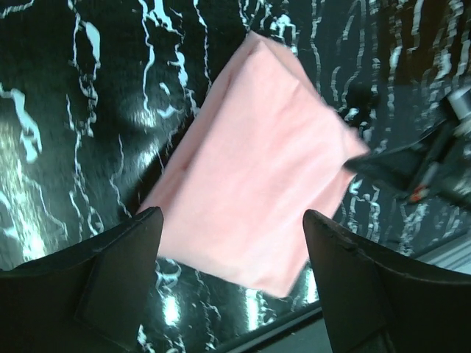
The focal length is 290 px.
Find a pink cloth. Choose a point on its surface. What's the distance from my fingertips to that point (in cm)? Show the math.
Where the fingertips would meet: at (232, 216), depth: about 14.9 cm
Pink cloth: at (262, 154), depth: about 28.0 cm
Ahead = object depth - fingertip depth = 28.0 - 14.9 = 13.1 cm
Right of the fingertips: about 2.7 cm
Down from the fingertips: about -4.4 cm
Total distance = sqrt(ahead^2 + right^2 + down^2) = sqrt(13.1^2 + 2.7^2 + (-4.4)^2) = 14.1 cm
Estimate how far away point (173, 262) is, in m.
0.31
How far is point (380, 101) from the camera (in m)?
0.40
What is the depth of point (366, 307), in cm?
7.9
